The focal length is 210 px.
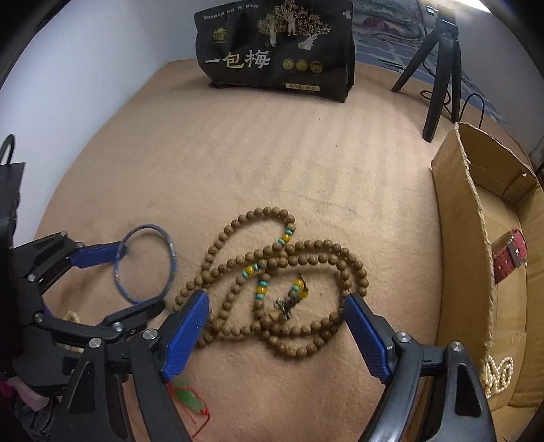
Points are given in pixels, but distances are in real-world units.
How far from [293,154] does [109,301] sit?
0.22 meters

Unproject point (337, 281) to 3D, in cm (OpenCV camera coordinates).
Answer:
(4.2, 2.9, 13.0)

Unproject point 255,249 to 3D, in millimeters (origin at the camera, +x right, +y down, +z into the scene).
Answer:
(-13, 9, 146)

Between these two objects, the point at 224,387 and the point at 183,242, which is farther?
the point at 183,242

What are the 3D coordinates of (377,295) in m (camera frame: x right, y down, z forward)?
(0.068, 0.039, 0.123)

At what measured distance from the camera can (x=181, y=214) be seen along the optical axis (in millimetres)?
167

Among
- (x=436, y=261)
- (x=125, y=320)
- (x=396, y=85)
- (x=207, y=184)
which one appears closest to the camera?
(x=125, y=320)

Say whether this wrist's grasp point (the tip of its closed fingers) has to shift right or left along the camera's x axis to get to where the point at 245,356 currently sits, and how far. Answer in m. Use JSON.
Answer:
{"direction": "left", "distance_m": 0.019}

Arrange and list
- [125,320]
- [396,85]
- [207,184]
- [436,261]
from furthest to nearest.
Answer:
[396,85], [207,184], [436,261], [125,320]

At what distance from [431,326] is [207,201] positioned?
20.2 centimetres

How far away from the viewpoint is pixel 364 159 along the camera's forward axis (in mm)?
172

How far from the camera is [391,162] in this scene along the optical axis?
0.553 ft

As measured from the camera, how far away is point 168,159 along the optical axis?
201mm

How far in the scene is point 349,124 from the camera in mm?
196

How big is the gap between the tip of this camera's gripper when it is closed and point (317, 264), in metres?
0.03

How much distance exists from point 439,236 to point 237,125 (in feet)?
0.76

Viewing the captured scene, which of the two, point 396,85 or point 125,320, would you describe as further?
point 396,85

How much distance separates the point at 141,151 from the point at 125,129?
0.389ft

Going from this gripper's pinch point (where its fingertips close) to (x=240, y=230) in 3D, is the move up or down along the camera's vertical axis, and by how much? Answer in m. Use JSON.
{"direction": "up", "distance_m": 0.041}

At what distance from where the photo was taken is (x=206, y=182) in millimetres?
178

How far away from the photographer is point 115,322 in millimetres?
97

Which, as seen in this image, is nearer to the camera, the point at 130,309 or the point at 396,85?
the point at 130,309

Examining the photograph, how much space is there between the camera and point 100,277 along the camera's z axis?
15.1 cm

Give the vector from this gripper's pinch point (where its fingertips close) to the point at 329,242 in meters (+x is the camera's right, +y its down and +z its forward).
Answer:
(0.036, -0.032, 0.007)

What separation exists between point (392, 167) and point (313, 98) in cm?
14.2

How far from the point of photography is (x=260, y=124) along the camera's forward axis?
207 mm

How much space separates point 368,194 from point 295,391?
154 millimetres
